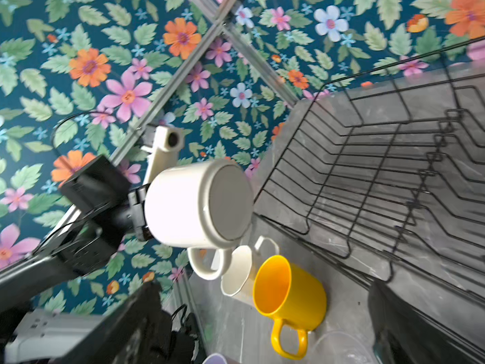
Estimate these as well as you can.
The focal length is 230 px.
<question>Pick the one closer to the gripper's fingertips: the dish rack @ (418, 180) or the yellow mug @ (290, 297)?</question>
<answer>the yellow mug</answer>
<question>Imagine someone sliding the yellow mug @ (290, 297) over to the glossy ceramic white mug @ (199, 197). Right or left, in the image?</question>
<answer>left</answer>
<question>To be placed on the yellow mug @ (290, 297), does the glossy ceramic white mug @ (199, 197) have to go down or up in the frame?</question>
<answer>down</answer>
<question>Picture the gripper moving 170 millimeters forward the way it points: would its fingertips end up short of the glossy ceramic white mug @ (199, 197)? Reply YES or NO.</question>
<answer>NO</answer>
